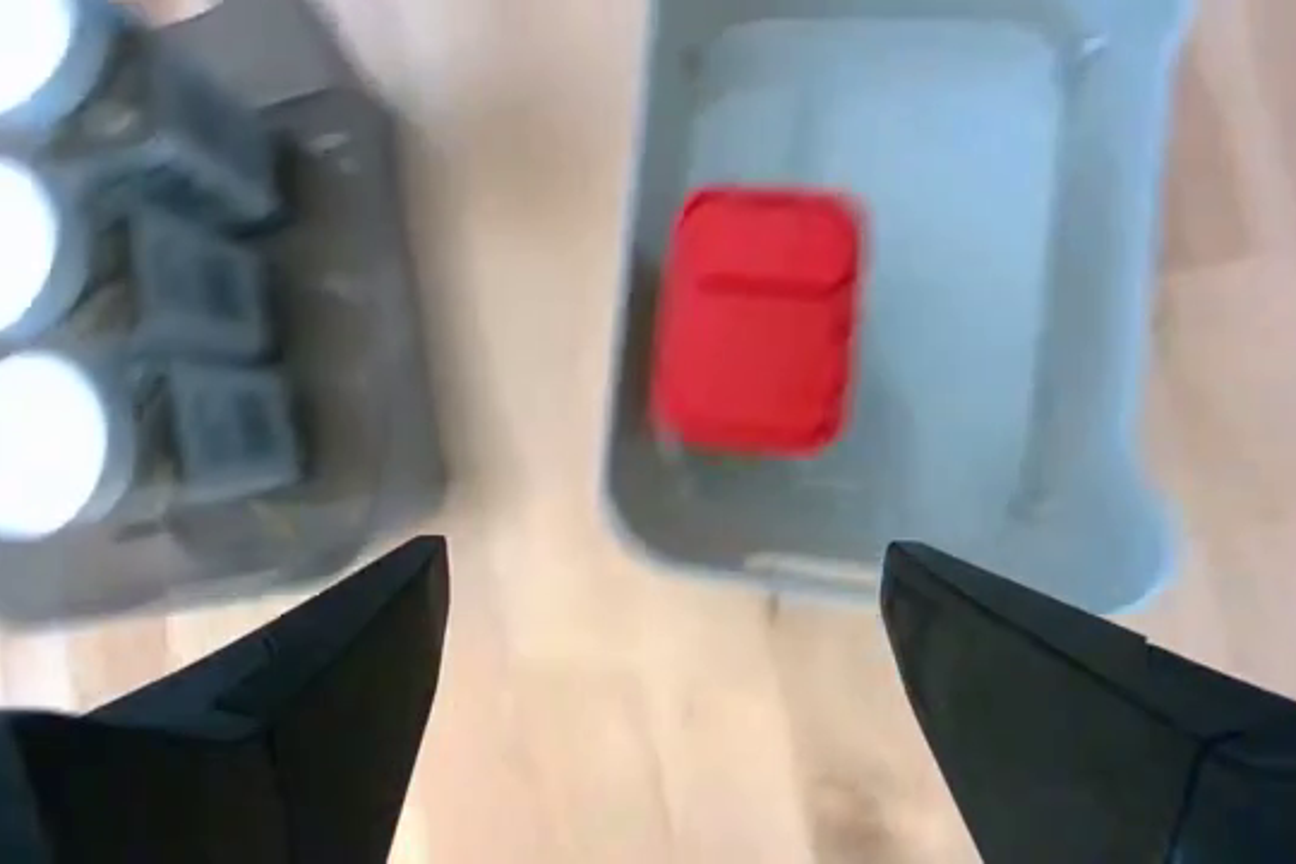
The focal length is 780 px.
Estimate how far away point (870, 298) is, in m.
0.262
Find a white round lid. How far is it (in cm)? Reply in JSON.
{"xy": [37, 442], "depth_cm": 19.3}
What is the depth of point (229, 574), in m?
0.251
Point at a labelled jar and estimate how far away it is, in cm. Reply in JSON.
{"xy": [22, 262], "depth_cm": 18.9}
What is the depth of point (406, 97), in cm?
29.3
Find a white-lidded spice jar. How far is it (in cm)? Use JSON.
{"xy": [92, 442], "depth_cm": 19.2}
